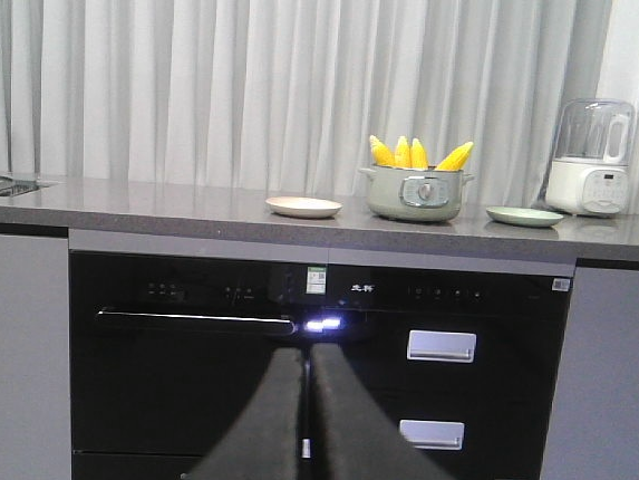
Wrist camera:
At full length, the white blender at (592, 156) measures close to 35 cm.
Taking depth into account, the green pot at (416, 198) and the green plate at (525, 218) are 31 cm apart.
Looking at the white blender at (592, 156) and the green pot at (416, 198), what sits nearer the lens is the green pot.
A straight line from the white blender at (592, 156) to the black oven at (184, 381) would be 138 cm long.
